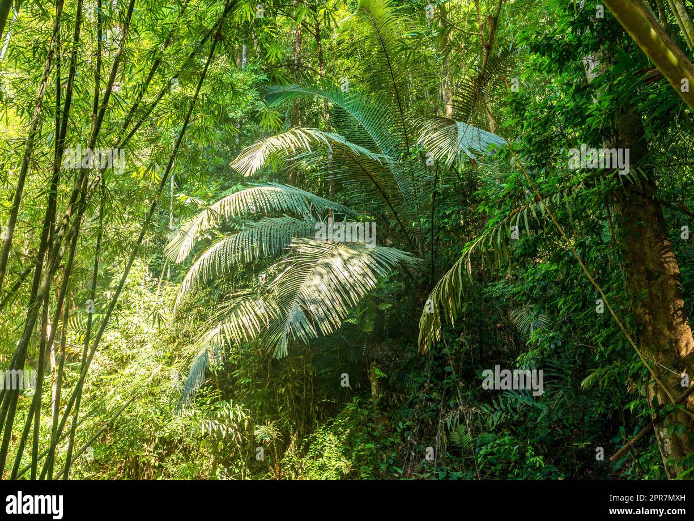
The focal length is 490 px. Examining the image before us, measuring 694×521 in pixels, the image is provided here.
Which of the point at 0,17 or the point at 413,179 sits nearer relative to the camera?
the point at 0,17

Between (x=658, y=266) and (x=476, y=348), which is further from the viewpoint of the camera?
(x=476, y=348)

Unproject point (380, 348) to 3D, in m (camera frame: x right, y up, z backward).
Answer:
(0.39, -1.01, -5.66)

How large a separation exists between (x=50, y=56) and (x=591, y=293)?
331cm

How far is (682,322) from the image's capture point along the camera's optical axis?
2543mm

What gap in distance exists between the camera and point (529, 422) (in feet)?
15.3

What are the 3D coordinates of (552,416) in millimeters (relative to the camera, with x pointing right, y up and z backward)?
(1903, -1448, -4568)

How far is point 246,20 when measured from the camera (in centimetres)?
290

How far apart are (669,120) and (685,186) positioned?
69 centimetres

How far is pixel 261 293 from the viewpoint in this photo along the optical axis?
4986 millimetres

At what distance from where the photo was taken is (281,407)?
5666 millimetres

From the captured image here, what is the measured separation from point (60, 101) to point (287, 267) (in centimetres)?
301

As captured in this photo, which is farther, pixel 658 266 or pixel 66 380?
pixel 66 380

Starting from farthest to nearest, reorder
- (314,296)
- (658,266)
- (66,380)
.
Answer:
(66,380) > (314,296) > (658,266)

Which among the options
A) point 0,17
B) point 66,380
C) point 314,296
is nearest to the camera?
point 0,17

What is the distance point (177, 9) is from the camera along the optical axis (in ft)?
8.93

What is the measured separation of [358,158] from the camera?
17.2ft

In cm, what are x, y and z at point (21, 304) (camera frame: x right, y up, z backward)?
(-192, -26, -290)

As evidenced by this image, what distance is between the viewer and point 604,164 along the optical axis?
9.26 feet

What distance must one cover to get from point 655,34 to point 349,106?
443 centimetres

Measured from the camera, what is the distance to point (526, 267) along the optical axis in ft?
14.3

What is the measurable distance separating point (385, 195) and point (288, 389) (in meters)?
2.51

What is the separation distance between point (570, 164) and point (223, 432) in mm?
4328
